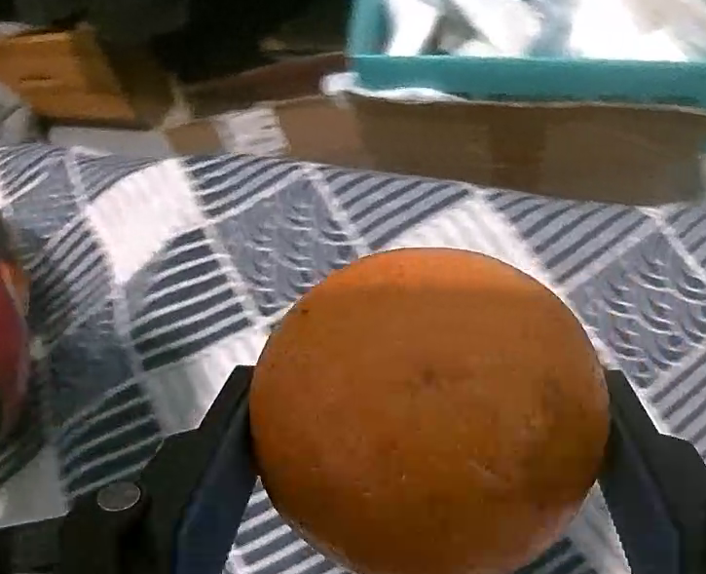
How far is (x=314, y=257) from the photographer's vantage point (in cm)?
34.6

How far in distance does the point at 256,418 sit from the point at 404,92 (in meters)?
0.416

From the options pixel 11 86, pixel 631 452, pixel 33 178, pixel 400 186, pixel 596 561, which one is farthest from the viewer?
pixel 11 86

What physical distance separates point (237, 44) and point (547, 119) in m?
0.546

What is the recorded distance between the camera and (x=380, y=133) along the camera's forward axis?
20.98 inches

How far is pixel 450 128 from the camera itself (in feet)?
1.663

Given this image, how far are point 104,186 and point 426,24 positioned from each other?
32.0 centimetres

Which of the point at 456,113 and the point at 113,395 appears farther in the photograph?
the point at 456,113

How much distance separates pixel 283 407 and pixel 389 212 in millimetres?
252

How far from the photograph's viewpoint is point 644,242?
0.994ft

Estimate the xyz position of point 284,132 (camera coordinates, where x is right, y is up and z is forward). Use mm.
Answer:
(-88, 193, 739)

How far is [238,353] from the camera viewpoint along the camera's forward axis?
32.6 centimetres

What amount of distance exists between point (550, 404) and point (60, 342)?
33.7 centimetres

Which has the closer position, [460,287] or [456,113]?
[460,287]

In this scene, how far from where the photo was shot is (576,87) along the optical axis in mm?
440

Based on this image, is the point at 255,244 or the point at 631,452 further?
the point at 255,244

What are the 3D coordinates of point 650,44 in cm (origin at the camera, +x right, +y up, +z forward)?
(24.9, 20.4, 43.4)

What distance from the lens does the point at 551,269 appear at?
31.4 cm

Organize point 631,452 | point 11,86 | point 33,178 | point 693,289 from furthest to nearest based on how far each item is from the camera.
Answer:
point 11,86
point 33,178
point 693,289
point 631,452

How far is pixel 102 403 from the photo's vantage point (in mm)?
308

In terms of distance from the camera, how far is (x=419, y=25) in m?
0.514

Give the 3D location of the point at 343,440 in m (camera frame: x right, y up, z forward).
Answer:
(-0.002, -0.025, 0.094)

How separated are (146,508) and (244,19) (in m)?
0.847
